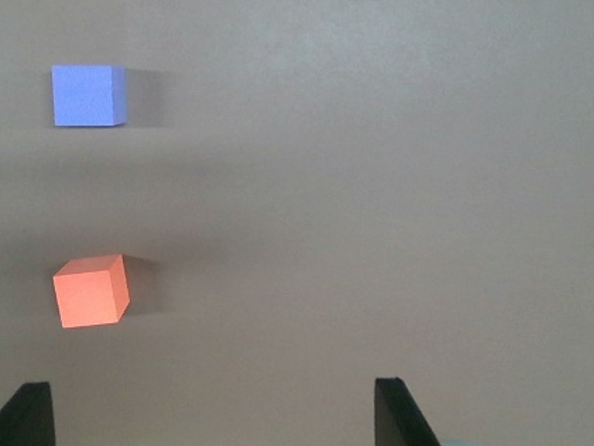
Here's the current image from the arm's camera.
(1) Are my finger tips less than 0.2 metres off from the blue block?
A) No
B) Yes
Solution: A) No
